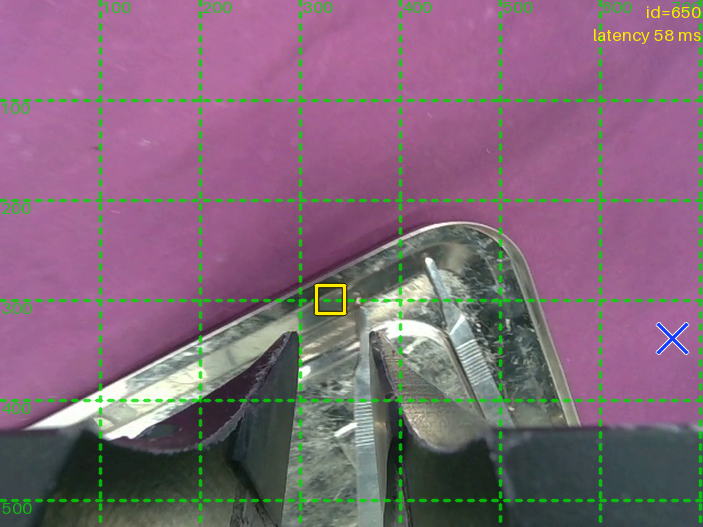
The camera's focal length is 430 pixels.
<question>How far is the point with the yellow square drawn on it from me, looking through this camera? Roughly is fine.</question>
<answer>approx. 16 cm</answer>
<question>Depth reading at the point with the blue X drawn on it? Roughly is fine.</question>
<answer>approx. 20 cm</answer>
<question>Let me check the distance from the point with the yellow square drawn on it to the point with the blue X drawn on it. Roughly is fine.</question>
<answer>approx. 16 cm</answer>
